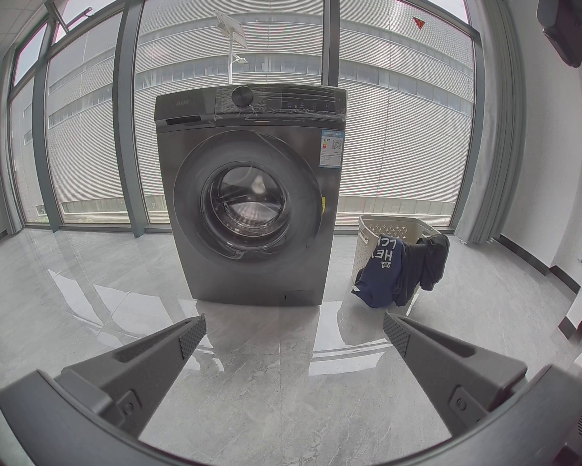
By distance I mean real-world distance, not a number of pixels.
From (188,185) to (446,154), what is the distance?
1.958 m

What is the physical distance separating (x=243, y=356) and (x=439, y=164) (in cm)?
196.8

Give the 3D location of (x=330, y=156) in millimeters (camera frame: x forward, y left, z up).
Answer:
(520, -116, 226)

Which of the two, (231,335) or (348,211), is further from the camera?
(348,211)

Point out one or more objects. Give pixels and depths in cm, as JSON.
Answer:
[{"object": "machine", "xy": [252, 193], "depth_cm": 58.1}]

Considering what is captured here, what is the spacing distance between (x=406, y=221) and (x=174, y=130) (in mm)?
1104

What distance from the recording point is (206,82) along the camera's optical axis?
96.5 centimetres

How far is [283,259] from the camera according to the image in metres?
0.683

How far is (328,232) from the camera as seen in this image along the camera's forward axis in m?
0.638

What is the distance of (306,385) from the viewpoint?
20.05 inches

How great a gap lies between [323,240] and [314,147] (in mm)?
312

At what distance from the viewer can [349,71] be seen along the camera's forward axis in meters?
0.992

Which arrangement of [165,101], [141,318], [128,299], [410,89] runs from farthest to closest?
[410,89] → [128,299] → [141,318] → [165,101]

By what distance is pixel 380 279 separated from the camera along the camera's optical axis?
70.1cm

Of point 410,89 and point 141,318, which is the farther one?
point 410,89

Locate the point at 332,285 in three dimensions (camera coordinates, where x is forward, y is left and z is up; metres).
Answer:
(0.958, -0.219, -0.277)

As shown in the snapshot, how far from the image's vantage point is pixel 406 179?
1385 mm

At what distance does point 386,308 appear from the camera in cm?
80.3
